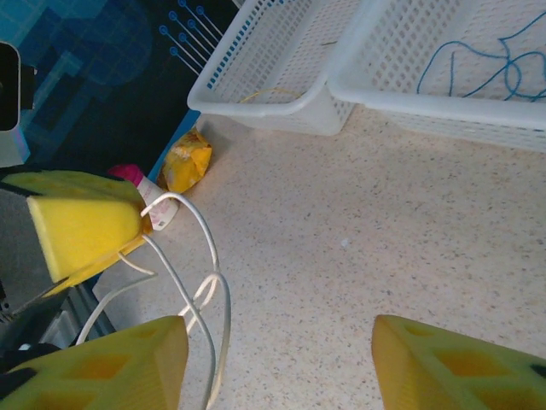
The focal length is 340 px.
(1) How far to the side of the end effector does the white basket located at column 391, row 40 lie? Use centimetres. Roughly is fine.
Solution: 12 cm right.
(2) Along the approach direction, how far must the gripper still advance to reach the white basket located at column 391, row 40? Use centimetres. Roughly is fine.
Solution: About 32 cm.
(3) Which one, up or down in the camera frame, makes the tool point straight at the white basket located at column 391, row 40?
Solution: Up.
